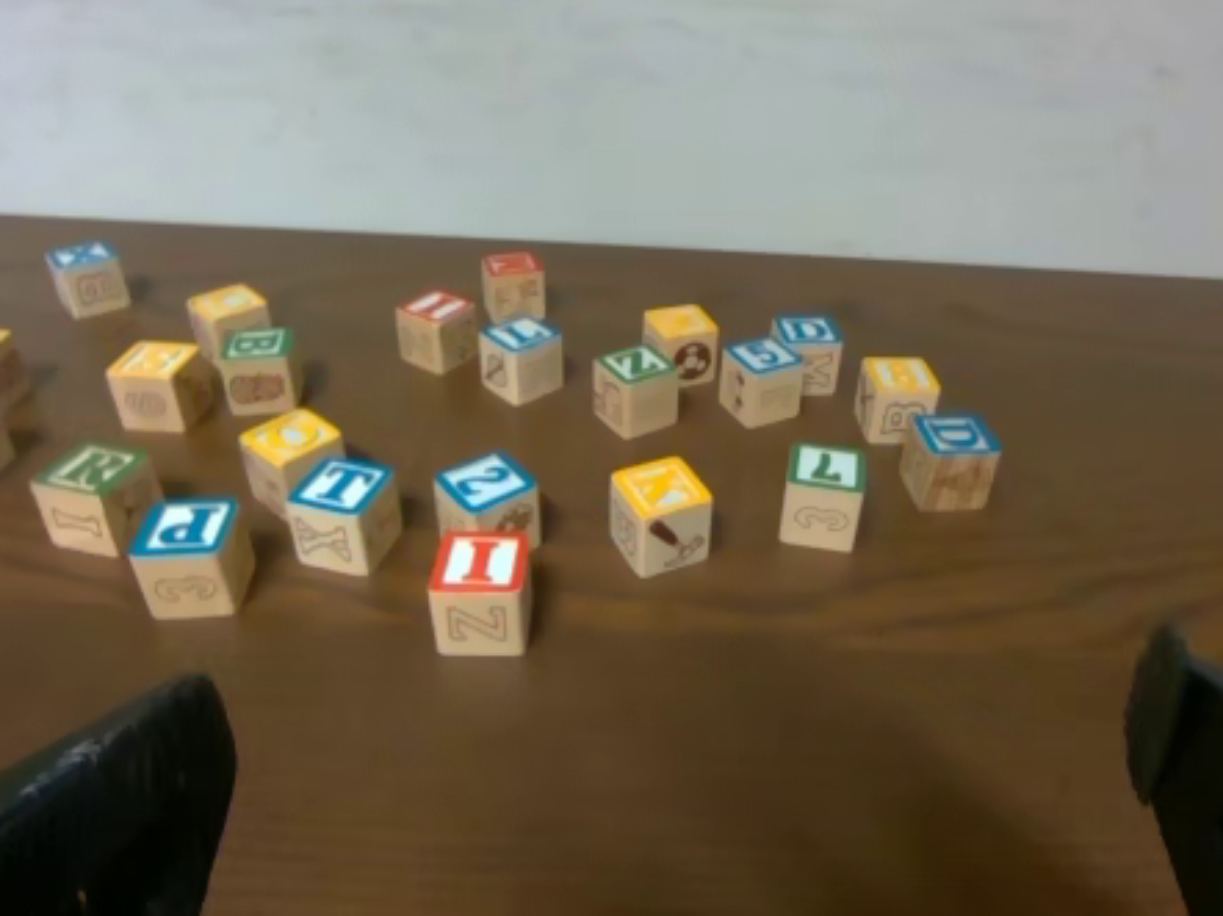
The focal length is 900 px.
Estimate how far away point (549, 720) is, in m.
0.284
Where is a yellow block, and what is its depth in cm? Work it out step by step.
Position in the image: (662, 491)
Edge pixels: (624, 496), (697, 478)
Apparent span = sqrt((697 - 624)^2 + (496 - 478)^2) = 75 px
True span: about 2.8 cm
Distance = focal length * true span / apparent span = 900 * 2.8 / 75 = 33.6 cm
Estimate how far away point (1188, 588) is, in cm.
34.7
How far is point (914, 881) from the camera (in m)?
0.244
